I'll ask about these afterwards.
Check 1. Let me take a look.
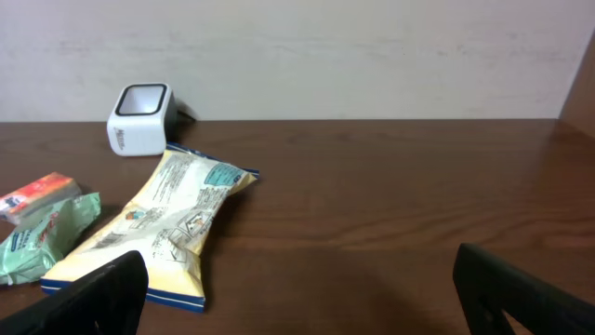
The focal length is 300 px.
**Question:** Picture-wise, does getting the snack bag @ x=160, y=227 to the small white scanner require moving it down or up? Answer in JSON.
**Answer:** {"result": "up"}

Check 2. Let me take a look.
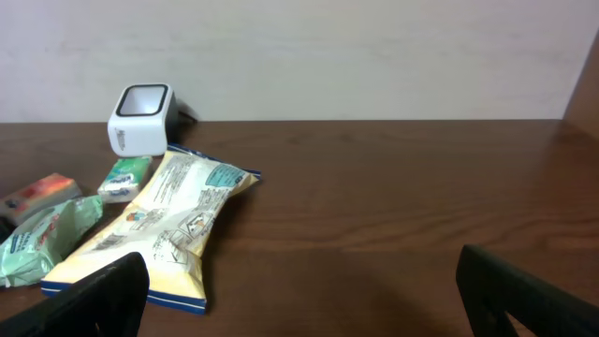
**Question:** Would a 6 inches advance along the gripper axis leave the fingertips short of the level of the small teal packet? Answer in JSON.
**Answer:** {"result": true}

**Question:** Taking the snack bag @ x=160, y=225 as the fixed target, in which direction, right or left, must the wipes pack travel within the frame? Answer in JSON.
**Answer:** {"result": "right"}

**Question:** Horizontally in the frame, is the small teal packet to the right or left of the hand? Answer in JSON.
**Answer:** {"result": "left"}

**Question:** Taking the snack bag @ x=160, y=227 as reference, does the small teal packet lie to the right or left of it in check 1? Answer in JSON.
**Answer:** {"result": "left"}

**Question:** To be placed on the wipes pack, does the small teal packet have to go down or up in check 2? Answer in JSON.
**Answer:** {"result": "down"}

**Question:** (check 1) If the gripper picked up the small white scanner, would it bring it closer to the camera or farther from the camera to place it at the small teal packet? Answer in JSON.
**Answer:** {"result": "closer"}

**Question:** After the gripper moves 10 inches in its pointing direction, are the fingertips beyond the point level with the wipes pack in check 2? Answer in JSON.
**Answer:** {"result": true}

